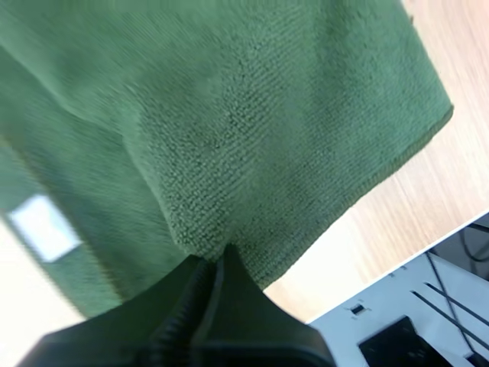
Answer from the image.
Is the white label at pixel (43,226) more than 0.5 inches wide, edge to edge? yes
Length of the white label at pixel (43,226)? The estimate for the length of the white label at pixel (43,226) is 1.5 inches.
